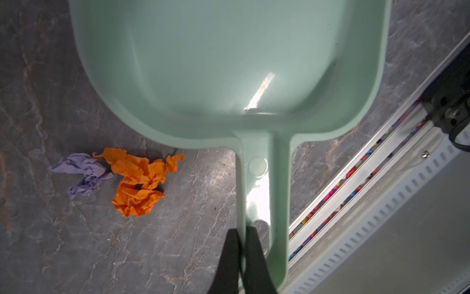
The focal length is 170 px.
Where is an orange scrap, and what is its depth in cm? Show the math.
Position in the image: (134, 200)
Edges: (133, 214), (138, 157)
Size in the image = √((138 − 133)² + (214 − 157)²) = 57 px
True size ≈ 4.8 cm
Depth = focal length × true size / size in the image = 170 × 4.8 / 57 = 14.3 cm
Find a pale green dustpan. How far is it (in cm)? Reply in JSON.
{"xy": [255, 77], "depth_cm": 10.8}
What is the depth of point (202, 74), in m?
0.10
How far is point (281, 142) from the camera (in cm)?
8.7
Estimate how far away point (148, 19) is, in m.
0.09
